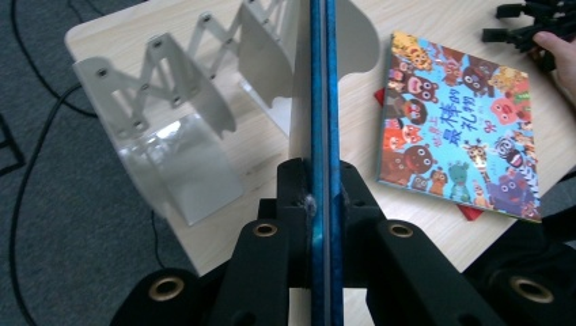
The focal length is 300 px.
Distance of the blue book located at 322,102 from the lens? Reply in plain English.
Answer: It's roughly 9.0 cm from the lens.
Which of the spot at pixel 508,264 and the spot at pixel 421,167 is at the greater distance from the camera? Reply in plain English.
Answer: That would be the spot at pixel 508,264.
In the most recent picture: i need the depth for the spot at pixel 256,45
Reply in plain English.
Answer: The depth is 33.2 cm.
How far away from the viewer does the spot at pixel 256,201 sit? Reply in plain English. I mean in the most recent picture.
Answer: That's 39.6 cm.
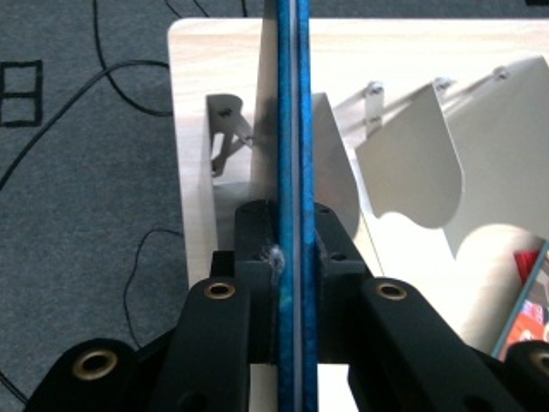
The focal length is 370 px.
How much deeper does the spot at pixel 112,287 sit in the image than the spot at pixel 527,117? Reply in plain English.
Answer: It's 61.2 cm farther away.
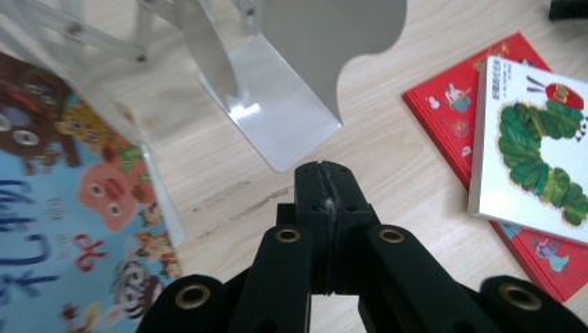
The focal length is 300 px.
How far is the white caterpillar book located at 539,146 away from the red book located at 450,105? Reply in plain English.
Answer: Close to 9.3 cm.
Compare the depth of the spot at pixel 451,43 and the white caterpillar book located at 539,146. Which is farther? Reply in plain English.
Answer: My answer is the spot at pixel 451,43.
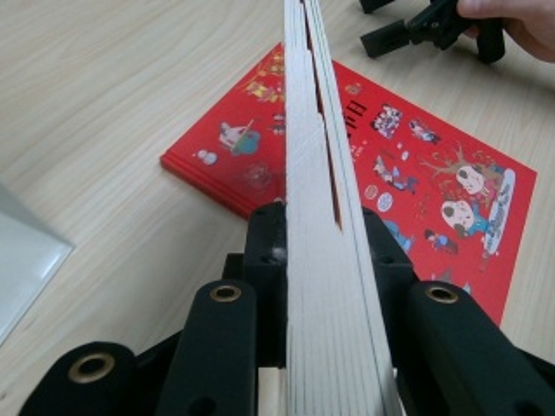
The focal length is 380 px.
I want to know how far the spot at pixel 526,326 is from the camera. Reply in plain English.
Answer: The depth is 25.1 cm.
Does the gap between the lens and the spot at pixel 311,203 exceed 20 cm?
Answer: no
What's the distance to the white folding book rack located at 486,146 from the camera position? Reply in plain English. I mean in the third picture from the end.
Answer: Its depth is about 34.4 cm.
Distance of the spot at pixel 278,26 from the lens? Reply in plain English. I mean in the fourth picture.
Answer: Looks like 36.5 cm.
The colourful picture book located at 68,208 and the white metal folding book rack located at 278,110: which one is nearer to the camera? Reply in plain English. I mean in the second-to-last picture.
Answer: The colourful picture book is the nearer one.
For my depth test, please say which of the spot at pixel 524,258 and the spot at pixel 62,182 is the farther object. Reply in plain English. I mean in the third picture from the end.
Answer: The spot at pixel 62,182, it's more distant.
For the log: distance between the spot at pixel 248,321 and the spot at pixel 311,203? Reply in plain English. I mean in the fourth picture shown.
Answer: Somewhere around 3.4 cm.
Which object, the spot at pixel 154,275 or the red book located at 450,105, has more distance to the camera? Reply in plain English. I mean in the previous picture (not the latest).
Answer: The red book located at 450,105 is deeper.
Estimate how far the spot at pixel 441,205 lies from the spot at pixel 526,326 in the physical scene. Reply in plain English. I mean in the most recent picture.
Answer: Roughly 9.7 cm.
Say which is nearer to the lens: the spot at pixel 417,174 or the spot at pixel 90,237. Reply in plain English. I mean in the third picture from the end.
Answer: The spot at pixel 417,174 sits closer.
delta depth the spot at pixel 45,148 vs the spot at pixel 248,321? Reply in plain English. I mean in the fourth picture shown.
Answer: My estimate is 19.0 cm.
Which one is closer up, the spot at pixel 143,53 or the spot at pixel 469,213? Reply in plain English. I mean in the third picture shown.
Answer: The spot at pixel 143,53 is closest.
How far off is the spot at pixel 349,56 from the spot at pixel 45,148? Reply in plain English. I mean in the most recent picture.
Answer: About 27.2 cm apart.
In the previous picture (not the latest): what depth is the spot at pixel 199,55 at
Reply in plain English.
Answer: I'd say 26.2 cm.
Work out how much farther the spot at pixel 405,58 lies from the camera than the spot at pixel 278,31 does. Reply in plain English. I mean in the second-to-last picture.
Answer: 4.5 cm farther.
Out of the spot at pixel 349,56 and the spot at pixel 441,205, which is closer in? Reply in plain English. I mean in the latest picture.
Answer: I'd say the spot at pixel 441,205.
